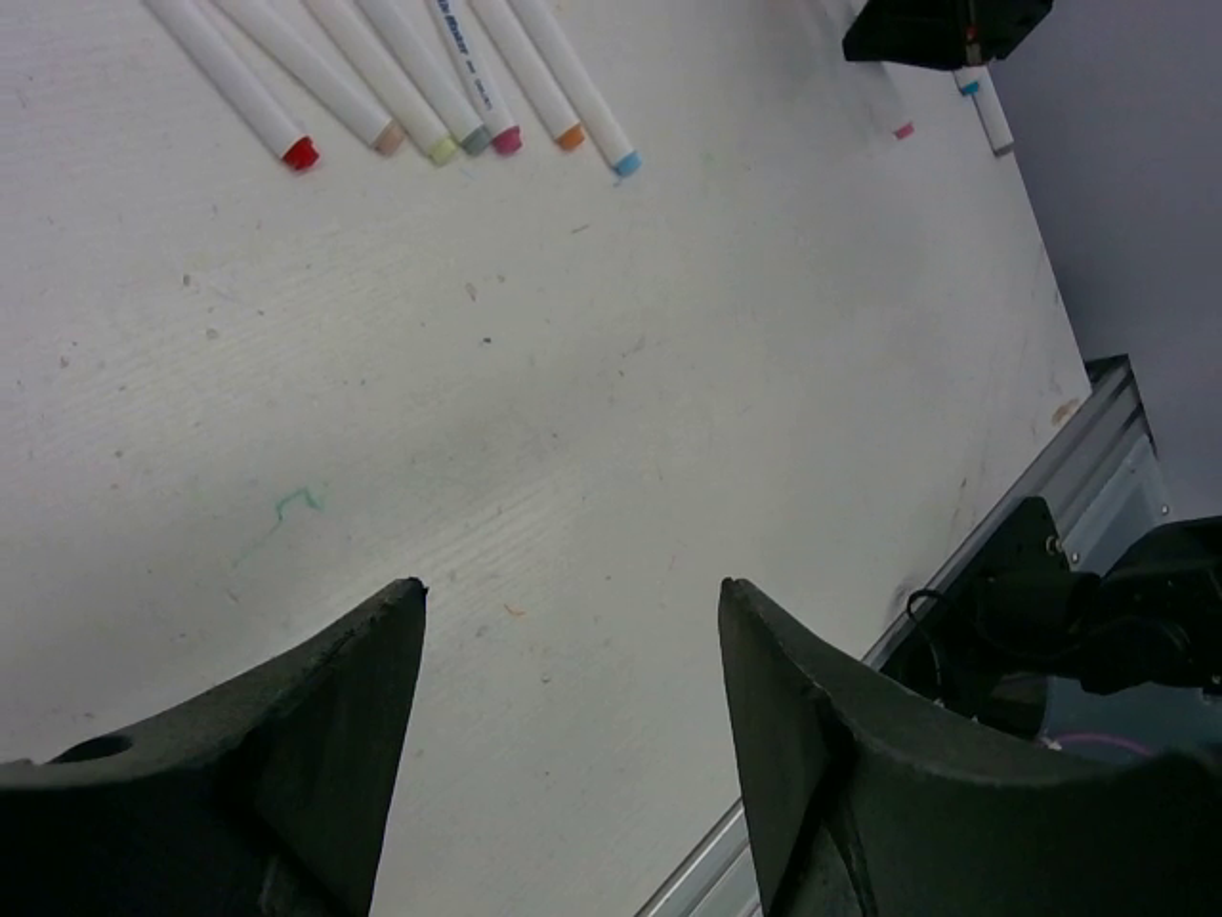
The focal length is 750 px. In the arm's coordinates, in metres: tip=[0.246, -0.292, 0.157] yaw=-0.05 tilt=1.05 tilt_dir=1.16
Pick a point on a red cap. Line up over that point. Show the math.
Red cap: at (298, 157)
Where the gripper would land: (380, 564)
Offset right in the image ≈ -0.036 m
Offset up in the image ≈ 0.142 m
Image right, in the arm's axes = (cos(yaw), sin(yaw)) = (cos(-0.05), sin(-0.05)) = (0.999, -0.050)
Image up, in the arm's axes = (-sin(yaw), cos(yaw)) = (0.050, 0.999)
Move = offset right × image right + offset up × image up = -0.036 × (0.999, -0.050) + 0.142 × (0.050, 0.999) = (-0.029, 0.144) m
Target = tip + move = (0.246, -0.292) + (-0.029, 0.144) = (0.217, -0.148) m
Distance to move = √((-0.029)² + 0.144²) = 0.147 m
Lined up to begin with (within 0.02 m)? 0.147 ≥ 0.02, so no
